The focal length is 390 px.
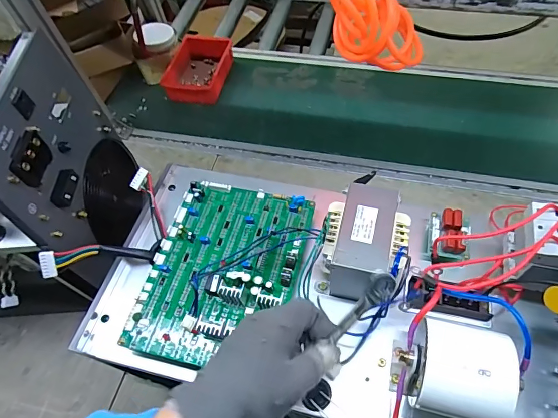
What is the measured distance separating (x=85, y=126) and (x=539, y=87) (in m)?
0.977

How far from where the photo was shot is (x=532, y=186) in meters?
0.744

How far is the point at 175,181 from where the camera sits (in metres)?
0.535

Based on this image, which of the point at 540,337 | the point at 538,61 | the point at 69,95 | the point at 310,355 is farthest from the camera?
the point at 538,61

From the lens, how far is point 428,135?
84.3cm

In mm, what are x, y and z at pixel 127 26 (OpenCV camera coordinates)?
(-370, -448, 972)

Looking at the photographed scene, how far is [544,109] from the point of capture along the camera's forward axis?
855 millimetres

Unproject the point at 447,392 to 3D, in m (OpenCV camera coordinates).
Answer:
(0.135, 0.147, 0.302)

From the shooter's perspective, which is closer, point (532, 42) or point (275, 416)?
point (275, 416)

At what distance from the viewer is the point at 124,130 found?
36.52 inches

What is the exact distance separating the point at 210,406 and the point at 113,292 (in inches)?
9.75

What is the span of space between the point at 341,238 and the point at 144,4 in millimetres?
891

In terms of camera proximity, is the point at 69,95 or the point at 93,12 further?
the point at 93,12

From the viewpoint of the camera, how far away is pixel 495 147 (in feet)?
2.687

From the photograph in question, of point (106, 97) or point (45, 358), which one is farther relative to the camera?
point (106, 97)

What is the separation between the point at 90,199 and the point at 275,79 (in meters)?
0.560

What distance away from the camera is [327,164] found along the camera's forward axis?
2.734ft

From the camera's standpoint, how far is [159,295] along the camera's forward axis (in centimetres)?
42.8

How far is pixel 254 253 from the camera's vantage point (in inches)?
17.38

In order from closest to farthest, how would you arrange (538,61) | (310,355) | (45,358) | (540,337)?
(310,355) < (540,337) < (45,358) < (538,61)

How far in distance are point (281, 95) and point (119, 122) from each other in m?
0.386

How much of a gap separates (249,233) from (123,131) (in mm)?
608

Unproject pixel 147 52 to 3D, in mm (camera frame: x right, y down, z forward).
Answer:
(-312, -376, 948)
